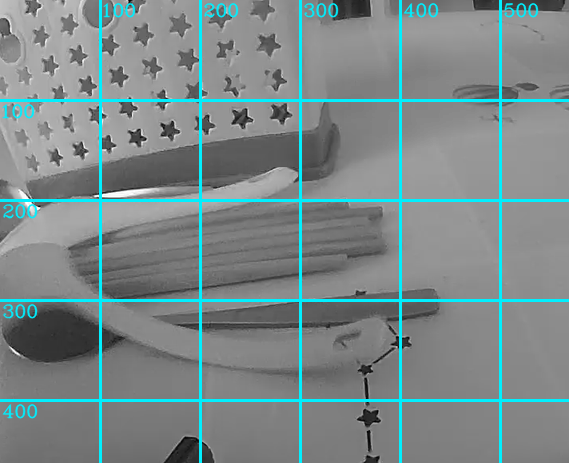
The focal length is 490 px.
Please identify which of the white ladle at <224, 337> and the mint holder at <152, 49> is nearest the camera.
the white ladle
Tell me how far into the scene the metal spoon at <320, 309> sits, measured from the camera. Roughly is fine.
16 cm
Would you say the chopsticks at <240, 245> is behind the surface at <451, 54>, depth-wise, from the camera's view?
nope
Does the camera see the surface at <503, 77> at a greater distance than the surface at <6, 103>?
yep
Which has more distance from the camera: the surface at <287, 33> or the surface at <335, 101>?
the surface at <335, 101>
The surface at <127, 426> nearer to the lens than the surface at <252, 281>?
yep
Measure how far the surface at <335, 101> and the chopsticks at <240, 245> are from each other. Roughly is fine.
16 cm
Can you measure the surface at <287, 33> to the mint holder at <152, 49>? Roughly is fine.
6 cm
